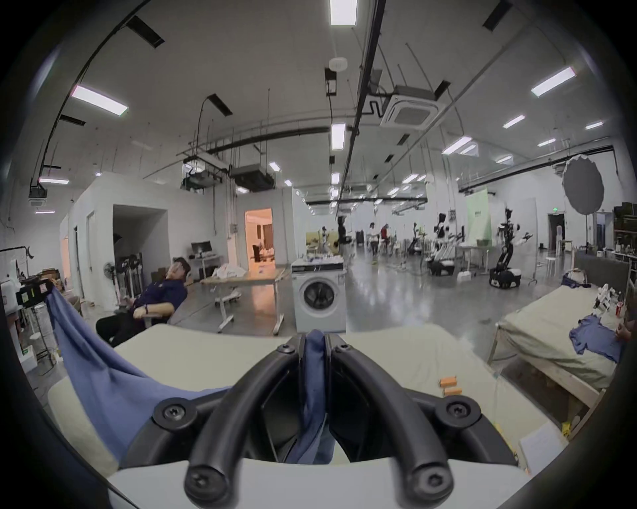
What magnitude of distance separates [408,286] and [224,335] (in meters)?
3.593

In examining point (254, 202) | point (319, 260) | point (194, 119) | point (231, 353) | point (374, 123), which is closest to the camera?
point (231, 353)

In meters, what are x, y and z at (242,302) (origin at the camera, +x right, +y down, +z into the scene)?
(-1.494, 0.934, 3.438)

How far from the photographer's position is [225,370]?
0.699 metres

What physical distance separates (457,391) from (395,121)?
4.032m

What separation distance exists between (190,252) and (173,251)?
0.772 metres

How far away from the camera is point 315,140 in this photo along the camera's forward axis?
7.059 meters

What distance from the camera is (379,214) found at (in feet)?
26.540

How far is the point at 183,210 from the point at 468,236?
8855 millimetres

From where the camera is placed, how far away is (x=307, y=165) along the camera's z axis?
865.8 centimetres

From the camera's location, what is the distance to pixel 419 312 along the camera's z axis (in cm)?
237.9

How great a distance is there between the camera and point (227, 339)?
3.262 ft

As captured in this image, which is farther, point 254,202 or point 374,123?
point 254,202

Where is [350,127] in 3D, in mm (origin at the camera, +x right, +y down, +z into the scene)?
(754, -3060, 3838)

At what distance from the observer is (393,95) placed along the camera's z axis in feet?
7.050

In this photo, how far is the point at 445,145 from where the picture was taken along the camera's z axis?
551.4cm

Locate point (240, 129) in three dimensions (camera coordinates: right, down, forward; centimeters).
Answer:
(-281.7, -449.1, 540.1)

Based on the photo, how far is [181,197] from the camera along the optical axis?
4.934m

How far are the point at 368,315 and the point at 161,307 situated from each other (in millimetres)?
2464

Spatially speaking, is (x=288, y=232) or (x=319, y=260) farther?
(x=288, y=232)

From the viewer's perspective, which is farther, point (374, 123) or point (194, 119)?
point (374, 123)

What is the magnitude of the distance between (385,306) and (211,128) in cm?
752.2

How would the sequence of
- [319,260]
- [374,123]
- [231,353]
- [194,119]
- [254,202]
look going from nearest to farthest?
1. [231,353]
2. [319,260]
3. [194,119]
4. [374,123]
5. [254,202]
